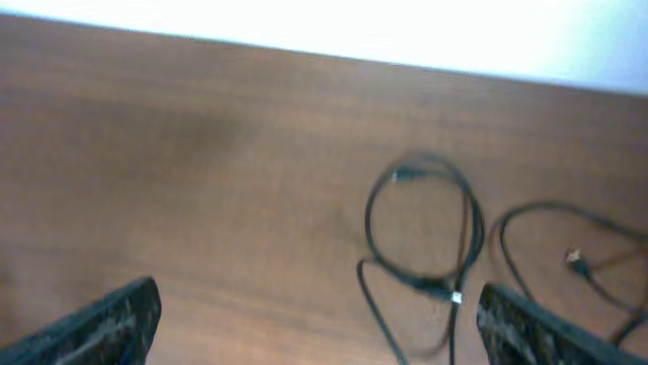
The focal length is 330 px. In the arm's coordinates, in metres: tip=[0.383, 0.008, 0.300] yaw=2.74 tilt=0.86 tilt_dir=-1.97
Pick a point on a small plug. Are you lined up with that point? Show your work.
Small plug: pixel (574, 260)
Spot straight below the gripper: (323, 325)
Offset right in the picture ~ 0.305 m
Offset up in the picture ~ 0.073 m
Picture right, in the arm's axes = (cos(yaw), sin(yaw)) = (cos(2.74), sin(2.74)) = (-0.920, 0.391)
Picture up, in the arm's axes = (-sin(yaw), cos(yaw)) = (-0.391, -0.920)
Move = offset right * picture right + offset up * picture up = 0.305 * (-0.920, 0.391) + 0.073 * (-0.391, -0.920) = (-0.309, 0.052) m
Goal = tip + move = (0.383, 0.008) + (-0.309, 0.052) = (0.074, 0.060) m
Length of the move = sqrt((-0.309)**2 + 0.052**2) = 0.313 m
Lined up (within 0.02 m)? 0.313 >= 0.02, so no
